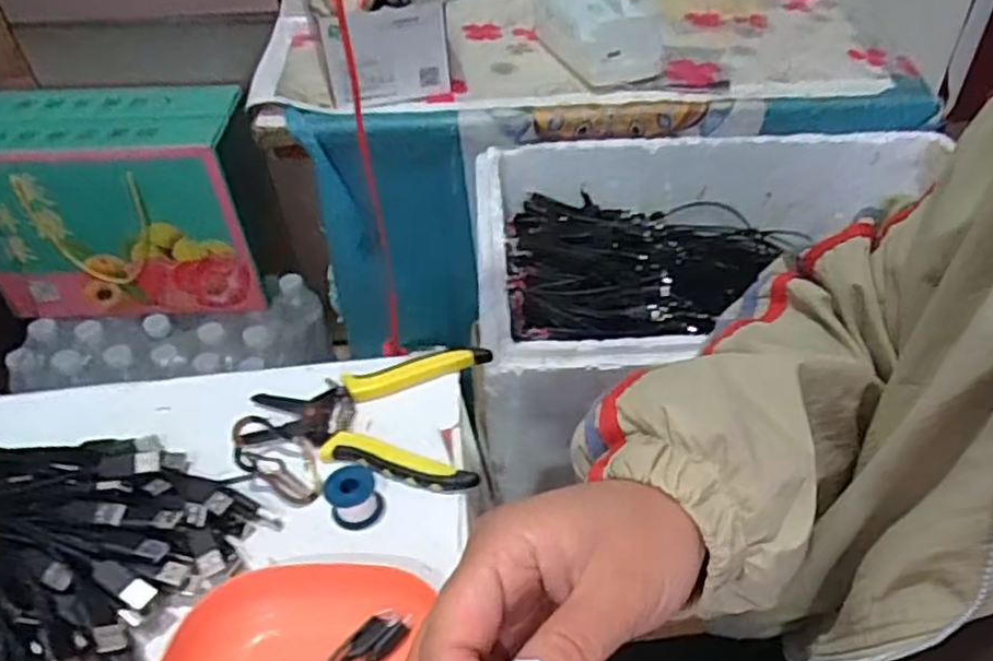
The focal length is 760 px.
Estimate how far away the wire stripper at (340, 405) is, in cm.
50.2
